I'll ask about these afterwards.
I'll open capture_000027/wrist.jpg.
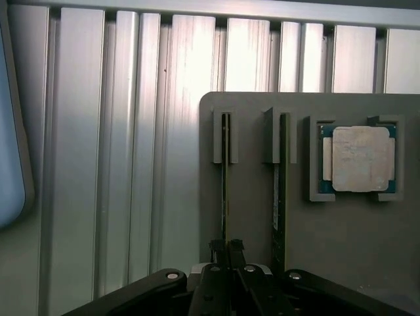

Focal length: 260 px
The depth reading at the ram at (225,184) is 6.4 in.
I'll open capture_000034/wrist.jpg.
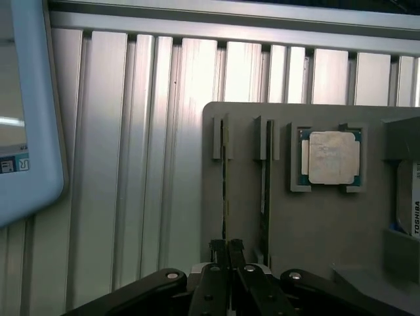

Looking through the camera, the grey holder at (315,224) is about 8.8 in away.
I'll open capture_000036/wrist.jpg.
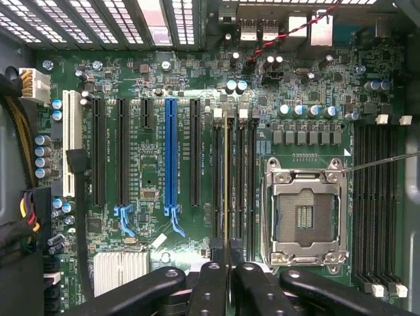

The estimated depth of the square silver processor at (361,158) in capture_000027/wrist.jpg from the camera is 6.7 in.
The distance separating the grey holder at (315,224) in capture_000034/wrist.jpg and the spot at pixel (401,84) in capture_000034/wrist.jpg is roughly 5.9 in.
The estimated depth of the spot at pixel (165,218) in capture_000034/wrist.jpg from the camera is 9.0 in.
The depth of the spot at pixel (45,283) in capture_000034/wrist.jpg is 8.9 in.
